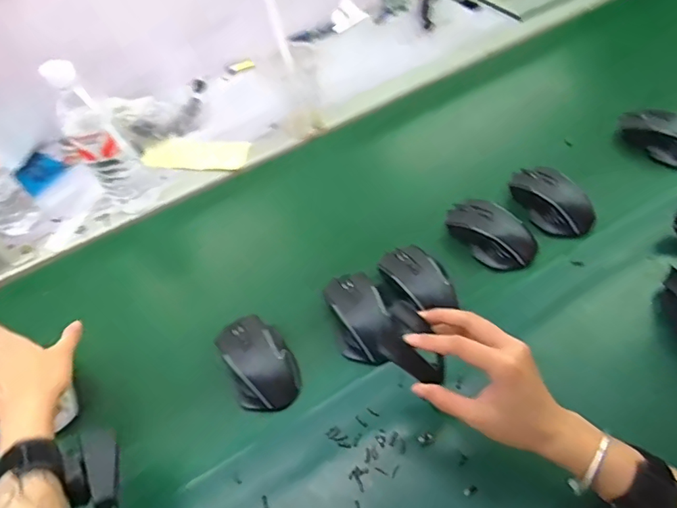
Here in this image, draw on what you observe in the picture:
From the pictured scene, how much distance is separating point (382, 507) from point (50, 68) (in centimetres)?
60.0

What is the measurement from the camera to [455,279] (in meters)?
0.845

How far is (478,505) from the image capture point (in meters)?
0.447

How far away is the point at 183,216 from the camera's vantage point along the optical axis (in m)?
0.824

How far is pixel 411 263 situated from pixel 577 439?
258mm

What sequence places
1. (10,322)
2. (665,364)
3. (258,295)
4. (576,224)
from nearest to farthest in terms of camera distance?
(665,364), (576,224), (10,322), (258,295)

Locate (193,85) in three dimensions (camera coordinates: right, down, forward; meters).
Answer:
(-0.275, -0.319, 0.948)

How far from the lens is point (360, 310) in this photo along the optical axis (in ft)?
1.814

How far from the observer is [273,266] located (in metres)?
0.893

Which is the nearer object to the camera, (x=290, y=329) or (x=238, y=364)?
(x=238, y=364)

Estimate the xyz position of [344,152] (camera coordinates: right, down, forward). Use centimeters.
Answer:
(1.0, -17.3, 85.2)

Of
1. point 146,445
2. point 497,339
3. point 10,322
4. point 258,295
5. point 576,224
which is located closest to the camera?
point 497,339

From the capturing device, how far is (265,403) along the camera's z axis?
1.733ft

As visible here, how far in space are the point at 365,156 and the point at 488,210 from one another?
0.302 metres

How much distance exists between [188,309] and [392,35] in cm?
66.9

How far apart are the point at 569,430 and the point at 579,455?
0.021m

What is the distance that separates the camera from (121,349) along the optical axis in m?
0.791

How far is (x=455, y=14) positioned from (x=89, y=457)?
3.340ft

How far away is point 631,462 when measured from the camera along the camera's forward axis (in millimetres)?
394

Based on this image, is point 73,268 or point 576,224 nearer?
point 576,224

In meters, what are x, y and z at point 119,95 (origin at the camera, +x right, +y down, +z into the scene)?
(-0.394, -0.285, 0.898)

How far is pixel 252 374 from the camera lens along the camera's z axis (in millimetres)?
531

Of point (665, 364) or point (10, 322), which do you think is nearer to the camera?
point (665, 364)
